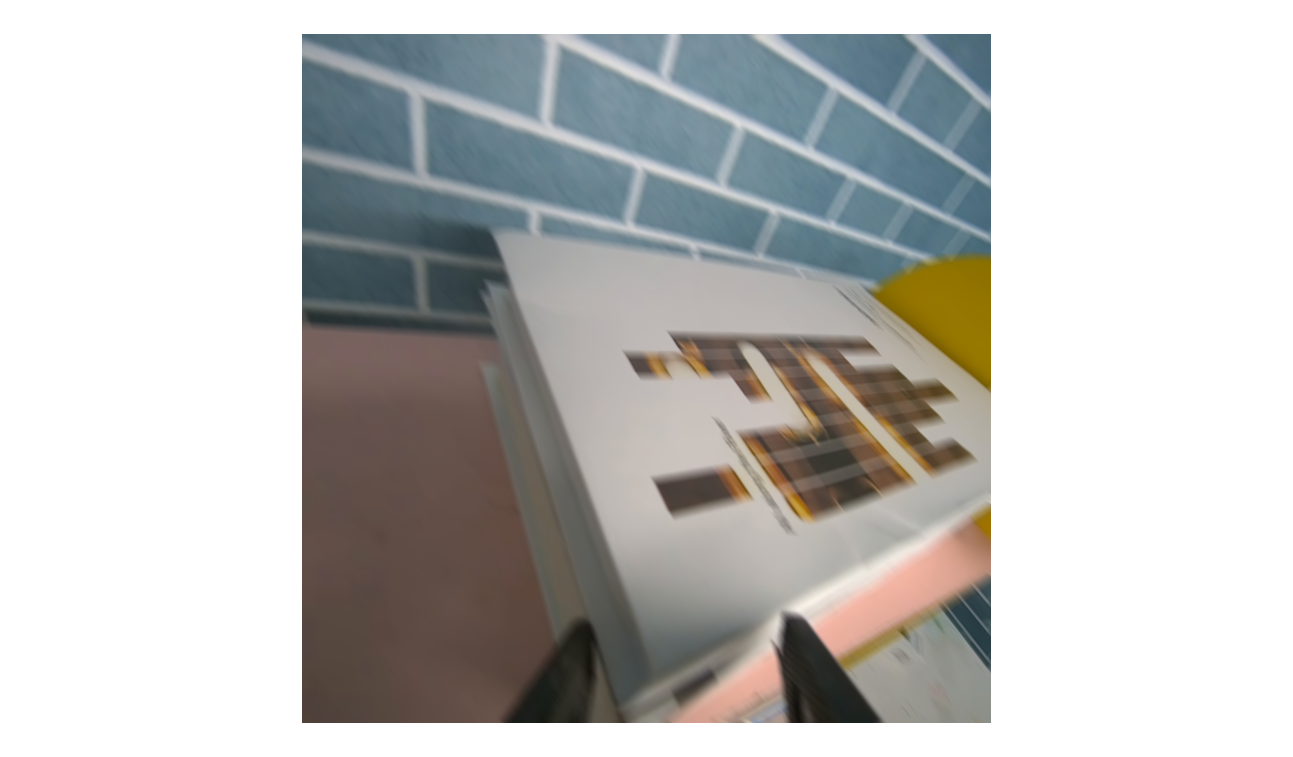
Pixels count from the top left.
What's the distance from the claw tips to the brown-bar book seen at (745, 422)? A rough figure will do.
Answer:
I estimate 7 cm.
